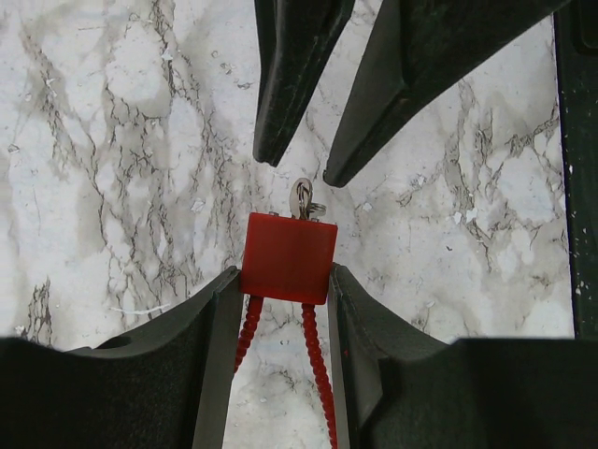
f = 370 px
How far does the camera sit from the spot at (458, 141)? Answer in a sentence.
The distance between the lens and the spot at (458, 141) is 27.9 cm.
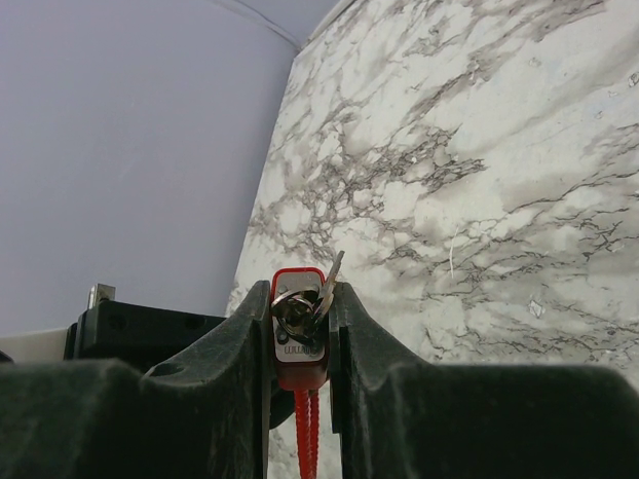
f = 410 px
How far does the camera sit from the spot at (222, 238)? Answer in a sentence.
The distance between the lens and the spot at (222, 238) is 79.7 cm.
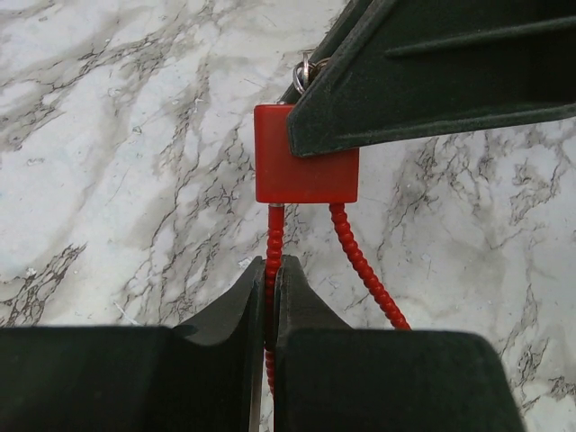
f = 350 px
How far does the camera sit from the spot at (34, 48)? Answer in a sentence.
The distance between the lens and the spot at (34, 48) is 30.8 cm.
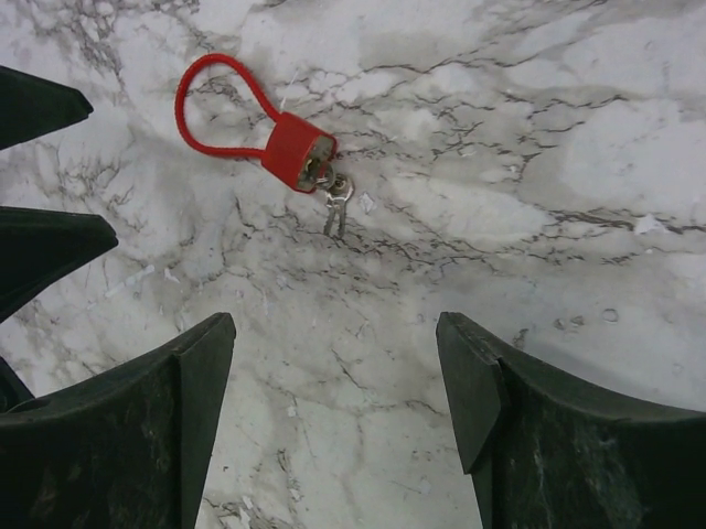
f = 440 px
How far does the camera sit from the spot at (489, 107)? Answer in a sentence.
The distance between the lens and the spot at (489, 107) is 19.5 cm.
